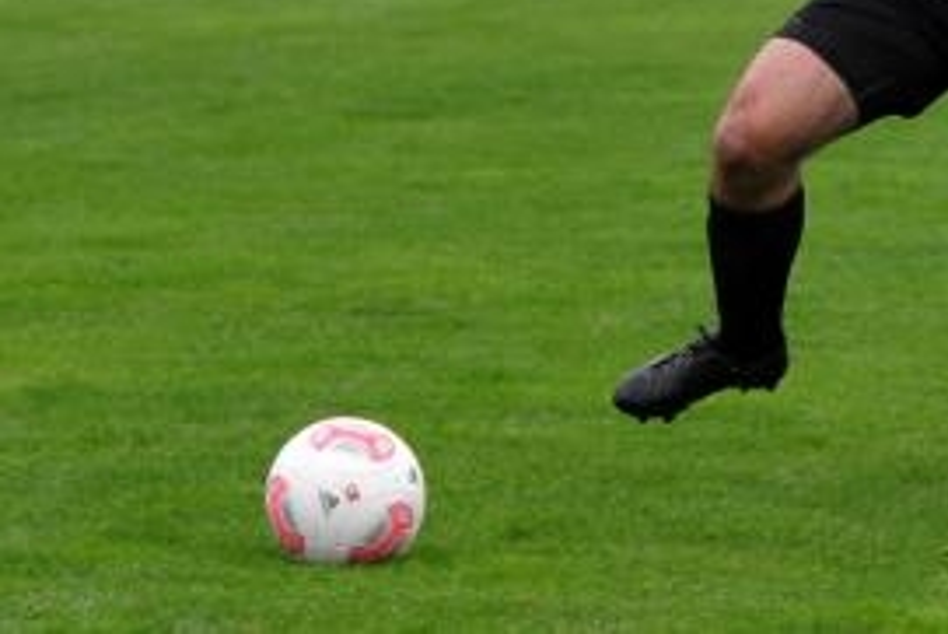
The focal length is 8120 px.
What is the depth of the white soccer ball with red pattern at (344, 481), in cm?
1310.2
